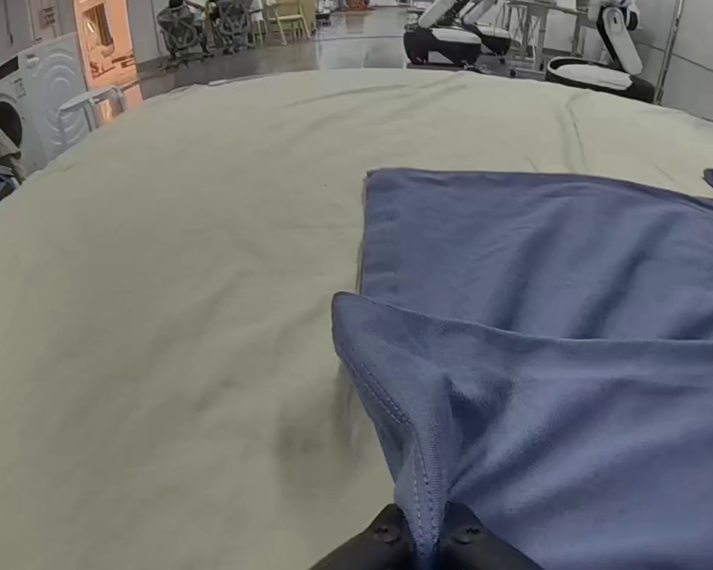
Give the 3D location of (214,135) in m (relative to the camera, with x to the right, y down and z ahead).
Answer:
(-0.215, -0.221, 0.553)

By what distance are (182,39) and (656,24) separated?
621.4 centimetres

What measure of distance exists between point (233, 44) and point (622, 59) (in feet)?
18.375

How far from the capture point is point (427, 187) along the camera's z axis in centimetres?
35.1

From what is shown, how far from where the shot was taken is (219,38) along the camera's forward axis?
5408 mm

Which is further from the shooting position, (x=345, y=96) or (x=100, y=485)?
(x=345, y=96)

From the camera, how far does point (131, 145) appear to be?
1.997ft

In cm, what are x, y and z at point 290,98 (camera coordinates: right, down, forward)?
(-13.1, -34.5, 69.2)

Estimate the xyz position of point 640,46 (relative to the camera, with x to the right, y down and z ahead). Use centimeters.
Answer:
(248.9, -238.9, 268.2)

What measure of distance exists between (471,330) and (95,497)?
0.215m

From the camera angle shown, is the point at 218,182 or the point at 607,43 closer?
the point at 218,182

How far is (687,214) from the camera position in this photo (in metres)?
0.308

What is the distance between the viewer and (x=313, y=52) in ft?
16.023

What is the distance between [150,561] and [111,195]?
1.436 ft

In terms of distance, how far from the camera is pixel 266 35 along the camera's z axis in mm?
6001

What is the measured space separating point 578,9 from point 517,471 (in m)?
3.971

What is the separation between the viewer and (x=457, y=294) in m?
0.236

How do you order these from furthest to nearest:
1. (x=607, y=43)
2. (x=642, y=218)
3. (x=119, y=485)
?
(x=607, y=43) > (x=642, y=218) > (x=119, y=485)

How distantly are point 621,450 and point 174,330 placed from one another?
0.847ft

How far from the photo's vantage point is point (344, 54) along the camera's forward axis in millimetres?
4574

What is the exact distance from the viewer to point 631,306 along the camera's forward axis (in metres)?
0.214

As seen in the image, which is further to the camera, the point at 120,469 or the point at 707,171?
the point at 707,171

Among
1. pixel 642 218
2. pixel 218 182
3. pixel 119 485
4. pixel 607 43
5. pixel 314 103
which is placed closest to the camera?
pixel 119 485
